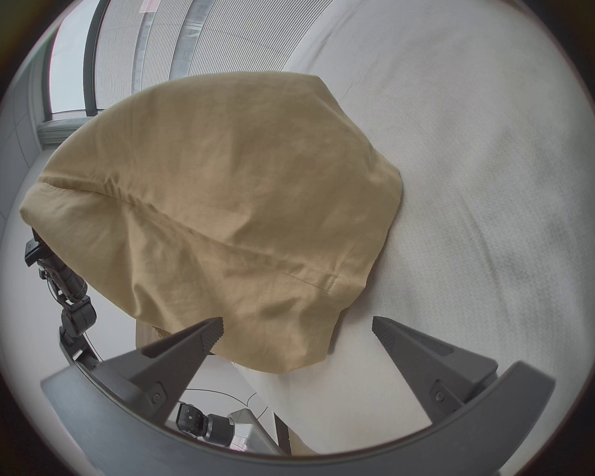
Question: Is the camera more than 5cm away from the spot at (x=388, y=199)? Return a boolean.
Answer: True

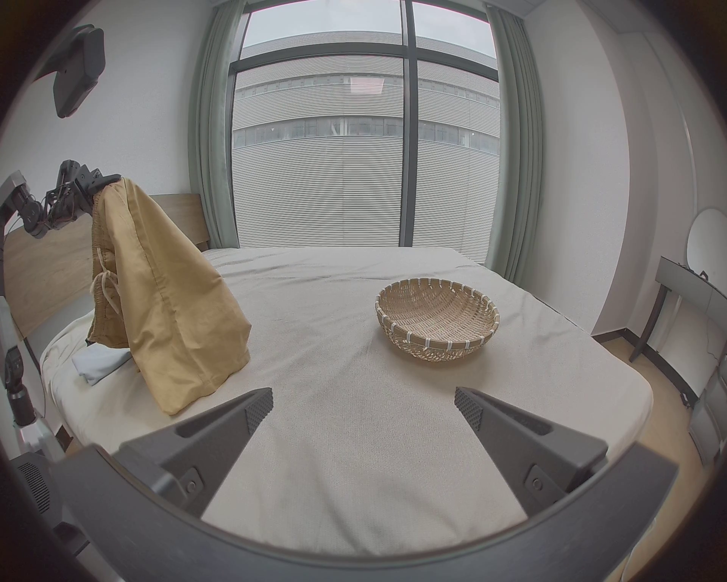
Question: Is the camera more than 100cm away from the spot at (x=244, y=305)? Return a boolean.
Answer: False

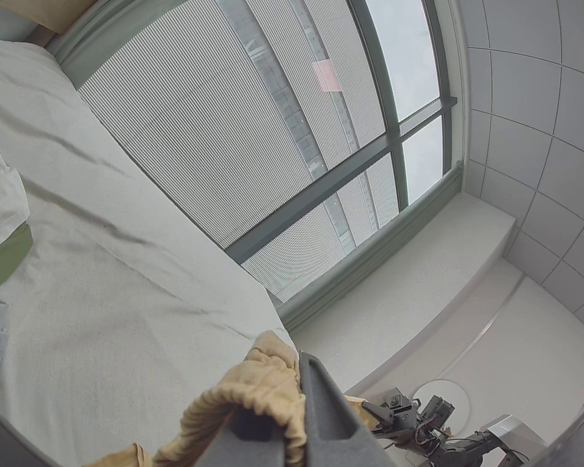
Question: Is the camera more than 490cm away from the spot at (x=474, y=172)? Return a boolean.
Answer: False

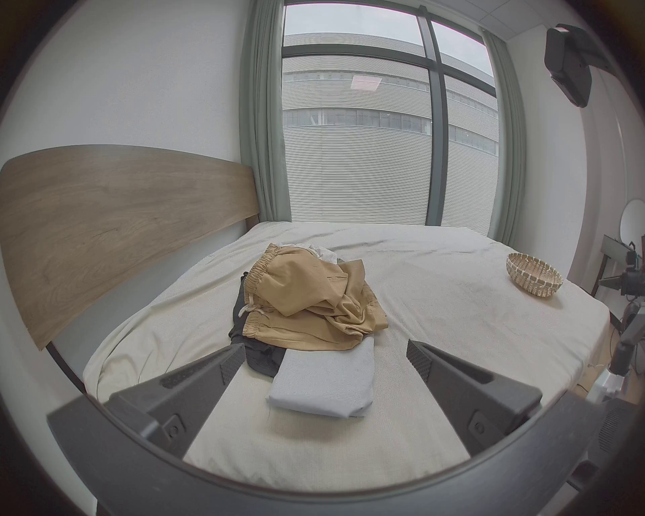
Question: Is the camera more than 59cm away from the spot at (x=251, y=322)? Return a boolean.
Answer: False

